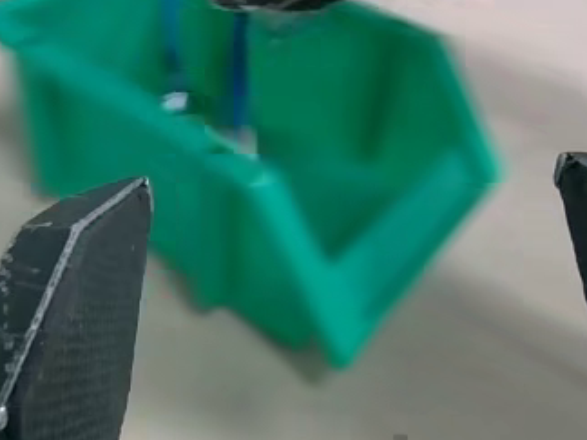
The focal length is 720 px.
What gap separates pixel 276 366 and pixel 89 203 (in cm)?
16.9

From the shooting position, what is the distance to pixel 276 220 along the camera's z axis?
207mm

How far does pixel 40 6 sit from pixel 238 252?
0.448 ft

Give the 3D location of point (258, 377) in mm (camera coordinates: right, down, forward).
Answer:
(-12, 52, 241)

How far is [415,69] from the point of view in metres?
0.268

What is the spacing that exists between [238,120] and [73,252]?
245 mm

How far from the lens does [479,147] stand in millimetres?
268

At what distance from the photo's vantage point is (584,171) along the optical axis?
3.70 inches

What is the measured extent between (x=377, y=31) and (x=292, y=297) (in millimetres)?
110

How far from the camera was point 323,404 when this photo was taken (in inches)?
9.23

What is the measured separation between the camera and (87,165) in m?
0.279

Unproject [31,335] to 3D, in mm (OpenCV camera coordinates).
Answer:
(-23, 10, 64)

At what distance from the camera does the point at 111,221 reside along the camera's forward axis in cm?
8.4

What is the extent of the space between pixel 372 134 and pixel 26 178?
0.505 feet

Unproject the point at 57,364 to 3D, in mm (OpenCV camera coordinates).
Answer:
(-22, 13, 67)

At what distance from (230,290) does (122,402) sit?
16.7cm

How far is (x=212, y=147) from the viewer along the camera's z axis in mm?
209

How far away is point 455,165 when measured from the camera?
0.271 meters
